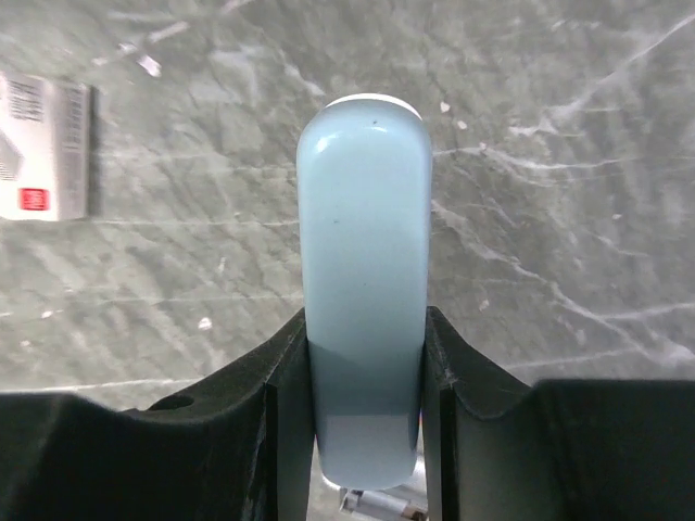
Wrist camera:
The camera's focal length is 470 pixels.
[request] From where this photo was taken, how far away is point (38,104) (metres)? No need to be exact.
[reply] 0.18 m
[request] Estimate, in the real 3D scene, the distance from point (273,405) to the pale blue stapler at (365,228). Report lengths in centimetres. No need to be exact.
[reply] 4 cm
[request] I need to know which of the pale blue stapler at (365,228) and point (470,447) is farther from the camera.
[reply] The pale blue stapler at (365,228)
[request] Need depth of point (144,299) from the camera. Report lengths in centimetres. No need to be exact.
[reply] 22 cm
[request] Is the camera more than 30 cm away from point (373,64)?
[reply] Nope
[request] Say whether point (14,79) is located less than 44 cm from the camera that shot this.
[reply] Yep
